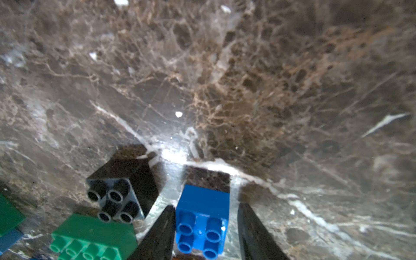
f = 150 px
Operator: How far do you reckon the black square brick @ column 122, row 191 is from the blue square brick @ column 202, row 216? Use cm. Tell me briefly.
Robot: Looks like 4.8 cm.
Operator: If you measured straight from the spot at column 160, row 17 to the spot at column 277, row 170 with a ruler, what would you get? Use cm. Tell me briefly.
Robot: I get 9.9 cm.
Operator: Next, the distance between the spot at column 331, row 103 and the spot at column 200, row 217. Use cm. Tell me briefly.
Robot: It's about 8.9 cm.
Operator: If I drew a straight line from the spot at column 115, row 118 to the spot at column 363, row 31, how long would it be? Use cm. Tell me briefly.
Robot: Best guess: 13.1 cm.
Operator: What depth does the camera see the blue square brick @ column 202, row 216 at? Use cm. Tell me briefly.
Robot: Estimated at 8.4 cm.
Operator: Estimate how far from the lens the black square brick @ column 122, row 191 is. Use cm. Tell me briefly.
Robot: I'd estimate 8.3 cm.
